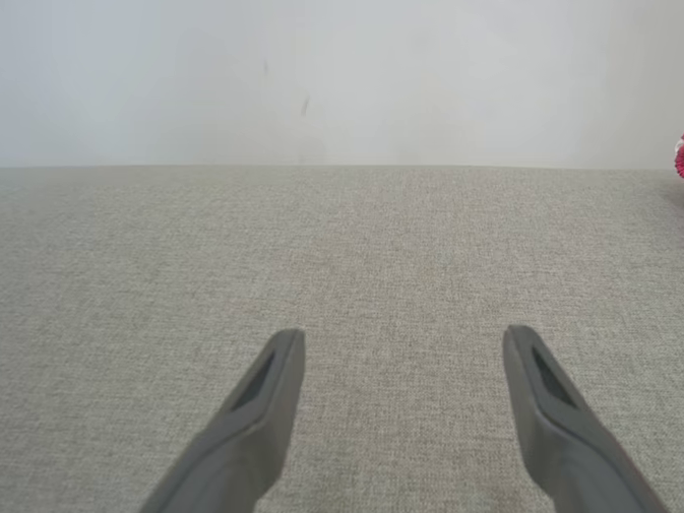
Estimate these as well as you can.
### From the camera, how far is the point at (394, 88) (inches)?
Estimated at 19.6 in.

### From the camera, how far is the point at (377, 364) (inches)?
Estimated at 7.3 in.

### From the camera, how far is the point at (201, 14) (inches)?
Estimated at 19.8 in.

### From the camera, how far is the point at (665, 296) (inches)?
Estimated at 8.0 in.

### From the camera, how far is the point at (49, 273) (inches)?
Estimated at 10.2 in.

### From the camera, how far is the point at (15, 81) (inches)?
Estimated at 22.4 in.

